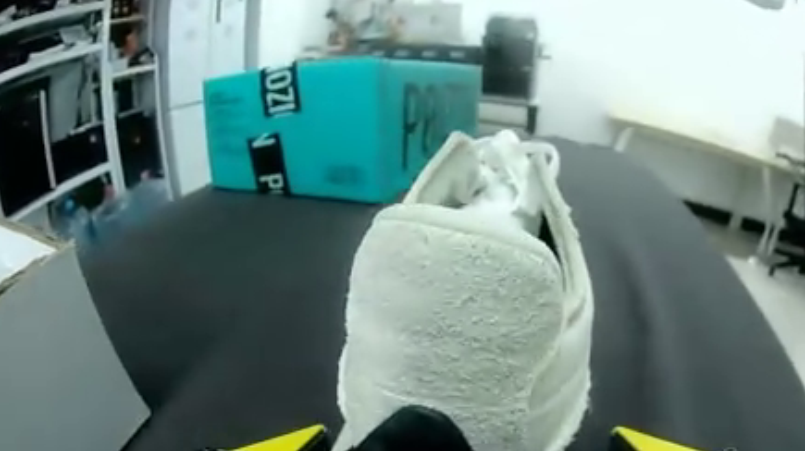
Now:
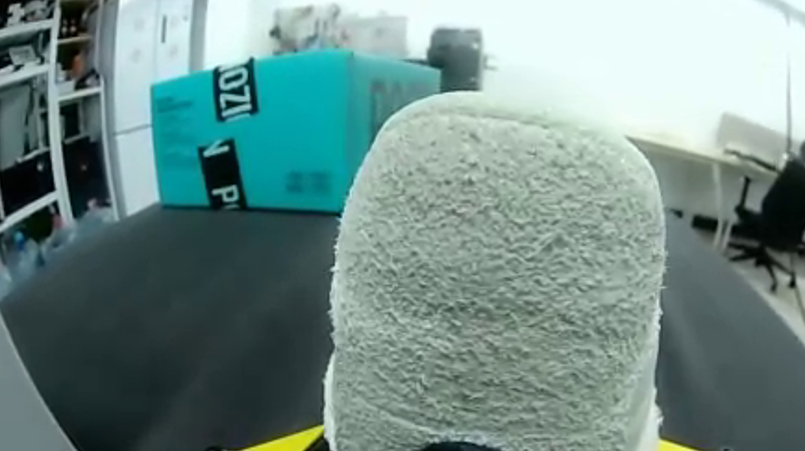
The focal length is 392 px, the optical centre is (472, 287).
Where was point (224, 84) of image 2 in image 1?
[270, 84]
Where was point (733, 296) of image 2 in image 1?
[729, 306]
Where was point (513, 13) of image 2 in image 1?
[568, 4]
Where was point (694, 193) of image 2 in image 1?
[745, 194]
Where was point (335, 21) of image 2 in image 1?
[391, 6]
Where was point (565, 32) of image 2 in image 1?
[620, 25]
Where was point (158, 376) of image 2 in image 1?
[203, 336]
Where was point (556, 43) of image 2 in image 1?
[610, 36]
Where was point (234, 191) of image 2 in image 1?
[279, 178]
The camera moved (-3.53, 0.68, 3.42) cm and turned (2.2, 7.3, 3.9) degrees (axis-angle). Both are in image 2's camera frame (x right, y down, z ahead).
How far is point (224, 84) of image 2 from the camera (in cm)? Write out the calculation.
Match in image 1: (270, 84)
Lens distortion: too large to triangulate
Estimated depth ≈ 29.5 cm
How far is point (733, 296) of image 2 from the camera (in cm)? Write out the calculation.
Match in image 1: (729, 306)
Lens distortion: too large to triangulate
Estimated depth ≈ 27.8 cm
